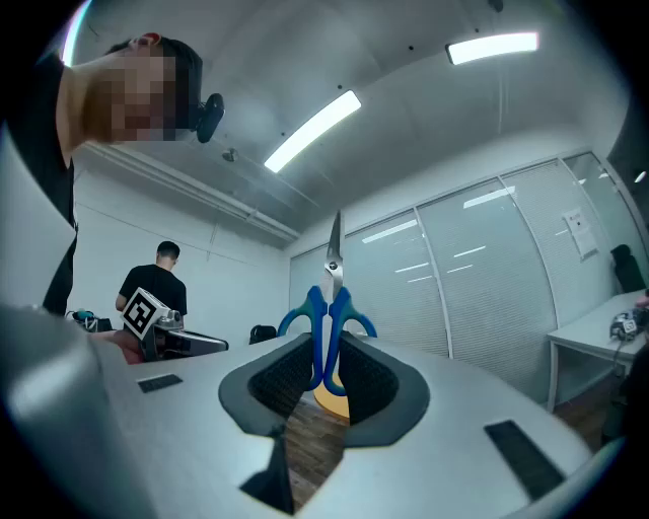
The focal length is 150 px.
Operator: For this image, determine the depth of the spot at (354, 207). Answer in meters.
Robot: About 2.206 m from the camera.
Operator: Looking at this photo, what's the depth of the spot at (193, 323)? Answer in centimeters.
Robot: It's about 151.0 cm away.
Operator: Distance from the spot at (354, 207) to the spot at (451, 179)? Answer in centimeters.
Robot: Approximately 135.0 cm.
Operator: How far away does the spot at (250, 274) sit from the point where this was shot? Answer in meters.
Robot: About 2.356 m.
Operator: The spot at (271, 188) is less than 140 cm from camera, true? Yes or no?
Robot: no
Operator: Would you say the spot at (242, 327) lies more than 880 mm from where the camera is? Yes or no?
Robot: yes
